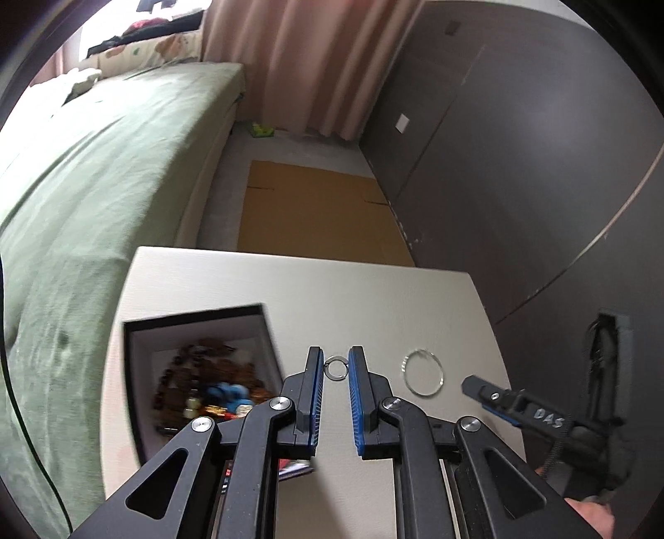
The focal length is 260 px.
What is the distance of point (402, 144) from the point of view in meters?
1.040

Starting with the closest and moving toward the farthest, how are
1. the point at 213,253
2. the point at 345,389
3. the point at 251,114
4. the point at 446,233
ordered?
the point at 345,389 → the point at 213,253 → the point at 446,233 → the point at 251,114

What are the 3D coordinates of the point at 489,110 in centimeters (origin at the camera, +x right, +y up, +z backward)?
(49.7, 57.0, -56.1)

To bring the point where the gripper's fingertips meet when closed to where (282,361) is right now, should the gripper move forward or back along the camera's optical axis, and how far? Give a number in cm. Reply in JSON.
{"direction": "forward", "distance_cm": 7.5}

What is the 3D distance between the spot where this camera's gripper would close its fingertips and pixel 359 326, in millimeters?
118

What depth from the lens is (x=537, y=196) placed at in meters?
0.470

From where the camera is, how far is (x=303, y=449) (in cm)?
6.3

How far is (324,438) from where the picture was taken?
0.587 feet

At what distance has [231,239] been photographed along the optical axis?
797mm

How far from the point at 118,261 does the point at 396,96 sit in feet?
4.648

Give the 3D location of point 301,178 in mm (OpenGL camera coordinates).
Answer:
(-152, 500, -1092)

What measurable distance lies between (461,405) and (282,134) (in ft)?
5.174

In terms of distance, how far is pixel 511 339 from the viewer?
55.4 cm

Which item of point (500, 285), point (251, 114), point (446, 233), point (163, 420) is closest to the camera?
point (163, 420)

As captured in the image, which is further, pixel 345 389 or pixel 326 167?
pixel 326 167

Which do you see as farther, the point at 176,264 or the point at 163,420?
the point at 176,264

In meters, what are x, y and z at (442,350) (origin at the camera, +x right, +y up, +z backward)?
(0.119, -0.068, -0.258)

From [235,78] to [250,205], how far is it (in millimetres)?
583

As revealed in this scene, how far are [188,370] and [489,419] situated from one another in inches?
11.85

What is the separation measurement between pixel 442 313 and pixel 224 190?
953 millimetres

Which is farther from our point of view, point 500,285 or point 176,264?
point 500,285

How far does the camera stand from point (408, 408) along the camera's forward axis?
7.4cm

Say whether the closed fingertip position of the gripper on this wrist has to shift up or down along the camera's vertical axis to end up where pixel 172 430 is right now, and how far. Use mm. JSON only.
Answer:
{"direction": "down", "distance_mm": 62}

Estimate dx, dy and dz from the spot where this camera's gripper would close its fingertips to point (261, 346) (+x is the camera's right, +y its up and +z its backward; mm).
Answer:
(-52, -7, -44)

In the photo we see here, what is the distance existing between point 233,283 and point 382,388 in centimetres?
18.3

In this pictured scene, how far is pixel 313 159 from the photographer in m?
1.227

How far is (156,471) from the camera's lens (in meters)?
0.040
